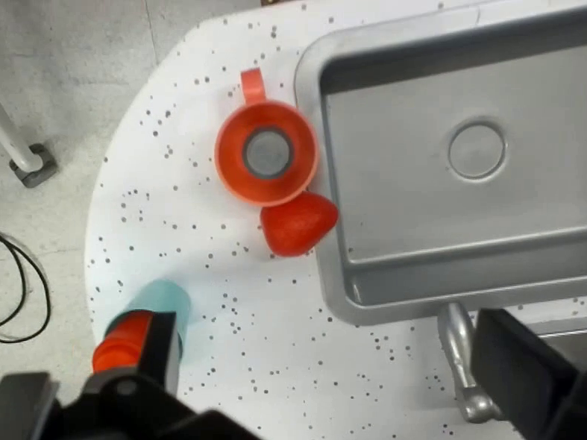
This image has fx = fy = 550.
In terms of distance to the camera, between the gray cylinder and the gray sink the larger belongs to the gray sink.
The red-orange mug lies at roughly 31.2cm from the camera.
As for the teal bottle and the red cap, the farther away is the teal bottle.
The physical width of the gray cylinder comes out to 2.6cm.
